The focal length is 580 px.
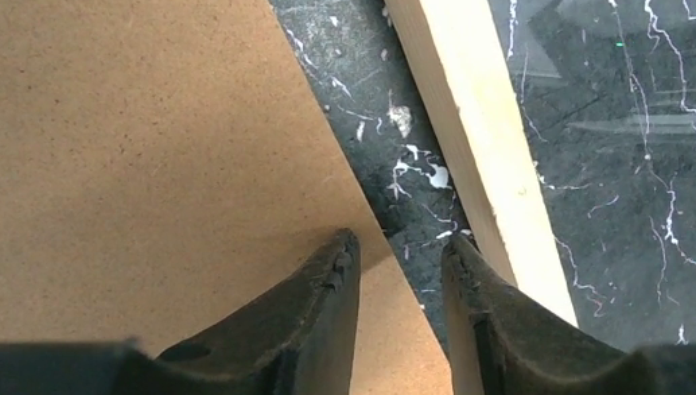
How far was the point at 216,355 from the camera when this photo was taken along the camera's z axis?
7.5 centimetres

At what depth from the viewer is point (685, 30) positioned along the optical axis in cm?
16.7

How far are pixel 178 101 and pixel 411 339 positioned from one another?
9.9 cm

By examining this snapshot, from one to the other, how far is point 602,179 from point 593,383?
158 mm

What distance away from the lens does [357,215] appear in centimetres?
14.9

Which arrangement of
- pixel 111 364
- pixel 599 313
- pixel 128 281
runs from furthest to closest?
pixel 599 313, pixel 128 281, pixel 111 364

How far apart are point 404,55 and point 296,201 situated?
0.04 meters

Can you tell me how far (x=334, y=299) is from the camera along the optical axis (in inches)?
4.02

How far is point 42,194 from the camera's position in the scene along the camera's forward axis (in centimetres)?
12.1

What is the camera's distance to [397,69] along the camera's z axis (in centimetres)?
13.9

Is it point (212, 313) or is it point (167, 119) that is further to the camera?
point (212, 313)

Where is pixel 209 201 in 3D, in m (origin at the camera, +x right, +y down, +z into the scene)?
(-0.030, 0.001, 0.134)

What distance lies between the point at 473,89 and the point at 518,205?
0.119 ft

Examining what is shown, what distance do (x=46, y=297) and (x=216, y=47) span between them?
0.06 m

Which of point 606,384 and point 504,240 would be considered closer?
point 606,384

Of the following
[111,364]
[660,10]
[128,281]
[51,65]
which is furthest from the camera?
[660,10]

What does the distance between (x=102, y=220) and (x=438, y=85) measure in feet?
0.25

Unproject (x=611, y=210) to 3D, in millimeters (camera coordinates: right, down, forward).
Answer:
(90, 5, 190)

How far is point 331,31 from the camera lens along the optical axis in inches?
5.12

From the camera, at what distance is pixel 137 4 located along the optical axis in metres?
0.11

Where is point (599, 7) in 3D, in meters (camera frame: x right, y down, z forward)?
(0.070, -0.052, 0.152)

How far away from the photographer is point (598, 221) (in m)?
0.19
